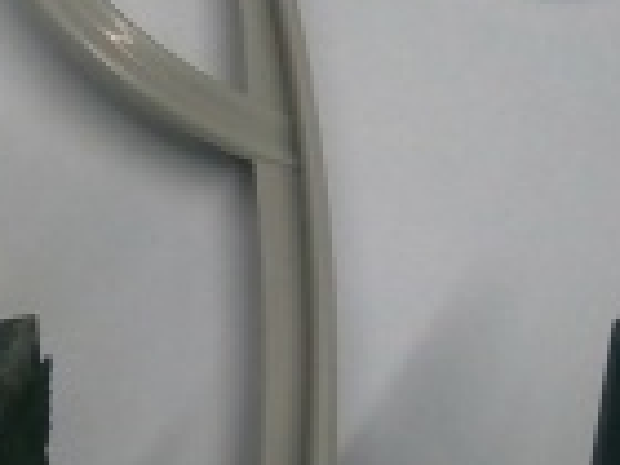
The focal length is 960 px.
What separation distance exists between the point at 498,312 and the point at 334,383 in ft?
0.096

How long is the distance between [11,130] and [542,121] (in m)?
0.087

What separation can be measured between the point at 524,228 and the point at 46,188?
0.075 m

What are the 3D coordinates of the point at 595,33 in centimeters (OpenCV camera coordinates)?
(5.0, -3.5, 17.9)

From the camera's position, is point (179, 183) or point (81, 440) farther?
point (179, 183)

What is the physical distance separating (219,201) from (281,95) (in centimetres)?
2.1

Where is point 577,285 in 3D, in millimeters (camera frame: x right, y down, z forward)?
(41, 9, 153)

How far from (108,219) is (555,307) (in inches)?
2.75

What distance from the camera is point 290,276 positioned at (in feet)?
0.468

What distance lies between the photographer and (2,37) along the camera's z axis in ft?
0.518

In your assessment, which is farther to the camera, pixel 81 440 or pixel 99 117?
pixel 99 117

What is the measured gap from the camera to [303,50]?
0.160 m

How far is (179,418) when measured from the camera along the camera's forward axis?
13.3 centimetres

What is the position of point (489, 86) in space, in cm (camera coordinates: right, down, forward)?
(3.0, -2.4, 16.9)

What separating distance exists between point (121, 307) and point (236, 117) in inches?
1.41

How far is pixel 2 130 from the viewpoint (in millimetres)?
150

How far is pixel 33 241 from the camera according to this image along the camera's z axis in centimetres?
14.2

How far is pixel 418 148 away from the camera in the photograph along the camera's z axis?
0.527 ft

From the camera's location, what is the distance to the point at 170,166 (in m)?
0.152

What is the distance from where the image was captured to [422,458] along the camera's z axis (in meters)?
0.136
